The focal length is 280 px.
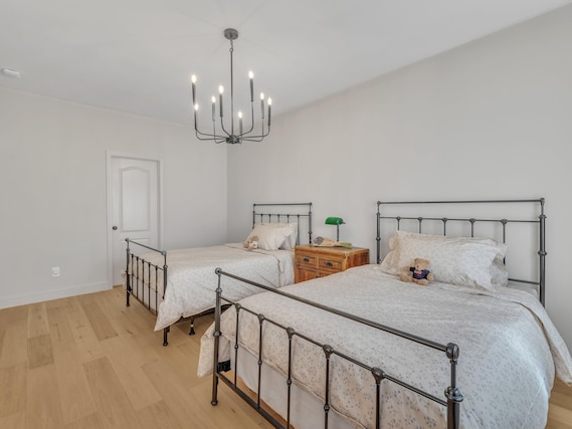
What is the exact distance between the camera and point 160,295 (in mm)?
2737

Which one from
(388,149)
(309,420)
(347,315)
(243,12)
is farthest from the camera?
(388,149)

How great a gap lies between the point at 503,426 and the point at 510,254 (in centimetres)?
172

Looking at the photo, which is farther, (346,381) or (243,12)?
(243,12)

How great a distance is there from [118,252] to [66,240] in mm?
670

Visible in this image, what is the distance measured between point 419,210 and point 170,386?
2.58 m

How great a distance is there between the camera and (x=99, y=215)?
405cm

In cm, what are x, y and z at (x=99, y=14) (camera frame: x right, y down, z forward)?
(-137, -147, 207)

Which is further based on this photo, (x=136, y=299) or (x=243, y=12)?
(x=136, y=299)

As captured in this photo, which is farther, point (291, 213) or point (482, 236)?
point (291, 213)

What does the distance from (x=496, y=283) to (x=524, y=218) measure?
57cm

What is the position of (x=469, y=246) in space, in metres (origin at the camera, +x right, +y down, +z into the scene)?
(1.36, 0.24, 2.12)

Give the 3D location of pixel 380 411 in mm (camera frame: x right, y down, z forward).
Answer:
(347, 725, 1051)

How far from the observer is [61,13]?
2.07m

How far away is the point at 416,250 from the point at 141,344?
8.34 ft

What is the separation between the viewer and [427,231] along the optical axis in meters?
2.74

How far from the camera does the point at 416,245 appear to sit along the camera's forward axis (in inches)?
91.8

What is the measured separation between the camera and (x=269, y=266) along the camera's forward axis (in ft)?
10.8

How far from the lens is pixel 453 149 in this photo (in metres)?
2.56

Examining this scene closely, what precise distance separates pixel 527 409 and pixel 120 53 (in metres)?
3.63

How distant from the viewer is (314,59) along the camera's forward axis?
2.71 meters

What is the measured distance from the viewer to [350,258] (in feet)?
9.70

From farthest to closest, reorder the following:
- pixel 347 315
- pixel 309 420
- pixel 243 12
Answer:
pixel 243 12 → pixel 309 420 → pixel 347 315
